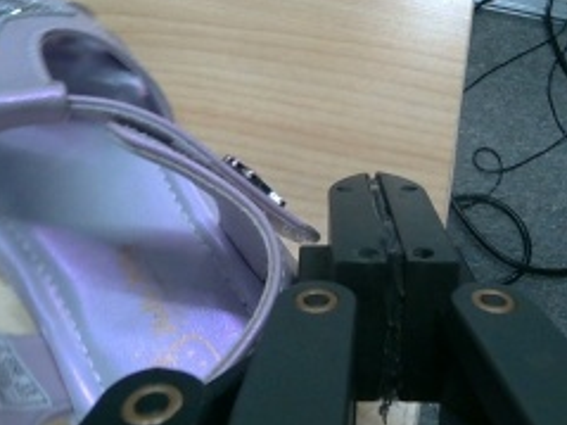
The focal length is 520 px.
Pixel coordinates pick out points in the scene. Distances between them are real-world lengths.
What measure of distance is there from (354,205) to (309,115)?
0.09 metres

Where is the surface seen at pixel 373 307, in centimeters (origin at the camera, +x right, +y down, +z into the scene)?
(1.4, 1.5, 7.9)

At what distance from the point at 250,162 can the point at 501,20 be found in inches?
44.52

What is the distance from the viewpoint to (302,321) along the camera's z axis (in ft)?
0.22

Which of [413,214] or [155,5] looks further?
[155,5]

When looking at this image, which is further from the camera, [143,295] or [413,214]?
[143,295]

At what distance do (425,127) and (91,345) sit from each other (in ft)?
0.40

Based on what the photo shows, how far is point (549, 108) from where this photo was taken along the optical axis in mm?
963

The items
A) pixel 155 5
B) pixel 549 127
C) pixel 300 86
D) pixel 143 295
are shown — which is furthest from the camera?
pixel 549 127

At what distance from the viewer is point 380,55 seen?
0.628 ft

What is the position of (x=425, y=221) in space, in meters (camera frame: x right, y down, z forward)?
(0.025, 0.002, 0.087)

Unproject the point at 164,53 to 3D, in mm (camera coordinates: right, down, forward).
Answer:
(-44, -60, 195)

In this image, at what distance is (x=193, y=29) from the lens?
201 mm

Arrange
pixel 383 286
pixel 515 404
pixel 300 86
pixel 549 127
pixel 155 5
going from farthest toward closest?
pixel 549 127
pixel 155 5
pixel 300 86
pixel 383 286
pixel 515 404

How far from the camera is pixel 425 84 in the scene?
18.3cm

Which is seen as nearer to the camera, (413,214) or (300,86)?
(413,214)

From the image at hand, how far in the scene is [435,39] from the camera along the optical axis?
195 millimetres

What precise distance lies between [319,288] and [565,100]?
1.08 m

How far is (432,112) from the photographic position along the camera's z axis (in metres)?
0.18

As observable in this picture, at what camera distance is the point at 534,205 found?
0.86 m

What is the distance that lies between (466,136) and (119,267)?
2.953 ft

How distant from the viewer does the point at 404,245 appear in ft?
0.26
